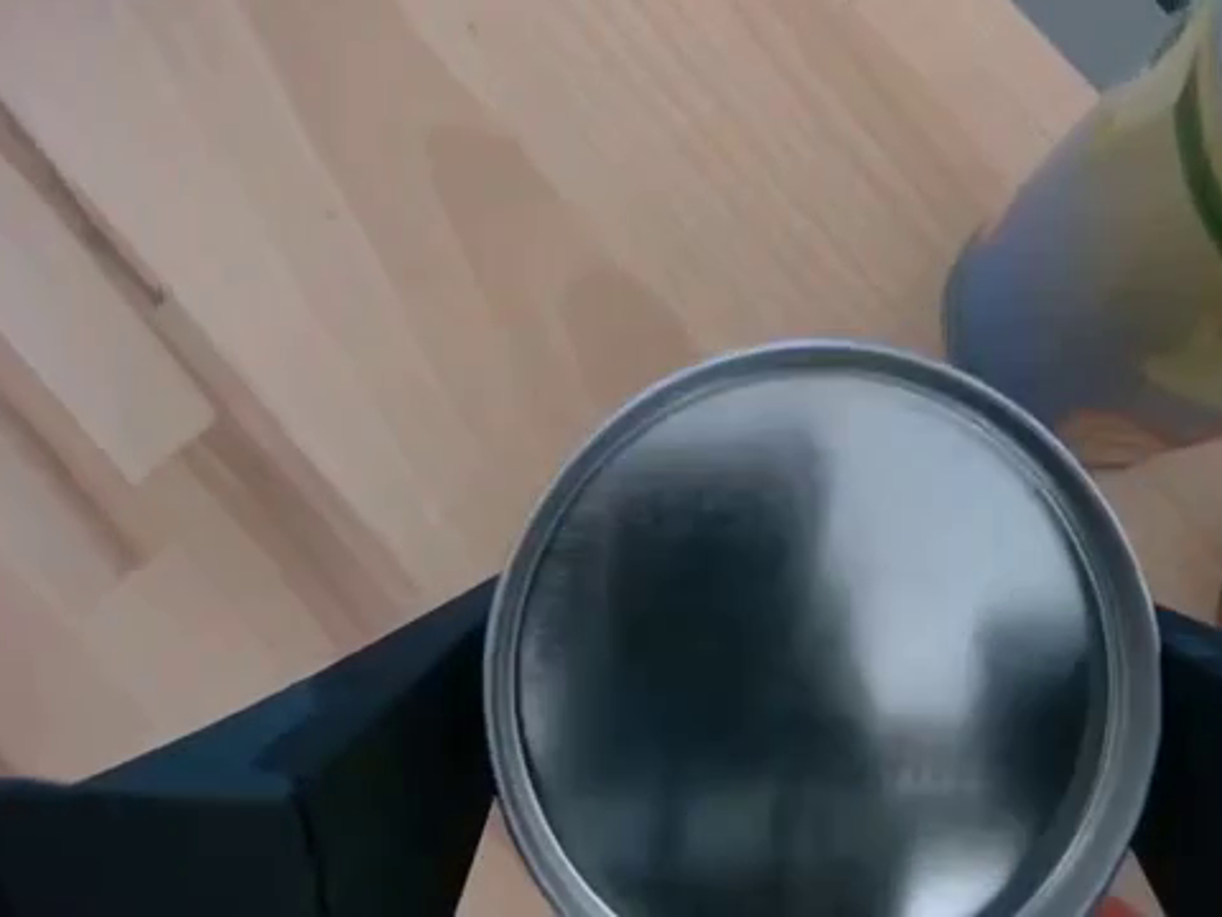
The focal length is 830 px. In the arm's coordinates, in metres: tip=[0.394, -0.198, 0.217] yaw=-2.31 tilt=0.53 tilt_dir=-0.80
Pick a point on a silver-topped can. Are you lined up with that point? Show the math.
Silver-topped can: at (821, 668)
Spot straight below the gripper: (805, 606)
Gap right in the picture ~ -0.002 m
Gap up in the picture ~ -0.007 m
Picture right, in the arm's axes = (cos(yaw), sin(yaw)) = (cos(-2.31), sin(-2.31)) = (-0.674, -0.739)
Picture up, in the arm's axes = (-sin(yaw), cos(yaw)) = (0.739, -0.674)
Move = gap right * picture right + gap up * picture up = -0.002 * (-0.674, -0.739) + (-0.007) * (0.739, -0.674) = (-0.004, 0.006) m
New position = tip + move = (0.394, -0.198) + (-0.004, 0.006) = (0.390, -0.192) m
Distance to move = sqrt((-0.004)**2 + 0.006**2) = 0.007 m
Lined up (within 0.02 m)? 0.007 < 0.02, so yes
